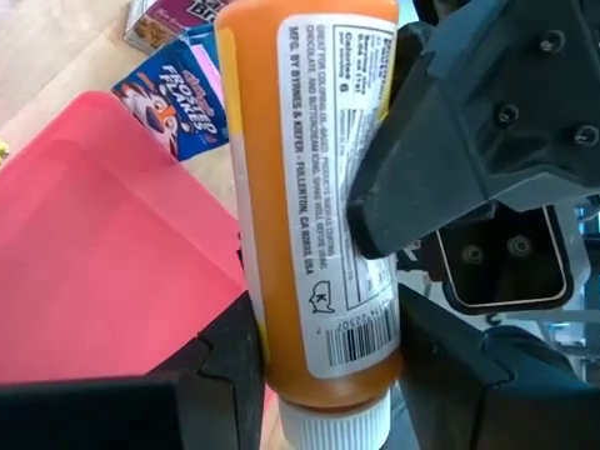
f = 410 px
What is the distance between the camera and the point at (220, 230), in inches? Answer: 13.5
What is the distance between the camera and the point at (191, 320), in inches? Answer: 14.4
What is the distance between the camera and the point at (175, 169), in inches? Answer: 11.7
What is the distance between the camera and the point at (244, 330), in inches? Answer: 3.1
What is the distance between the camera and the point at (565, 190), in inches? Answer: 3.9
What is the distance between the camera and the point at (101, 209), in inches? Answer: 12.4
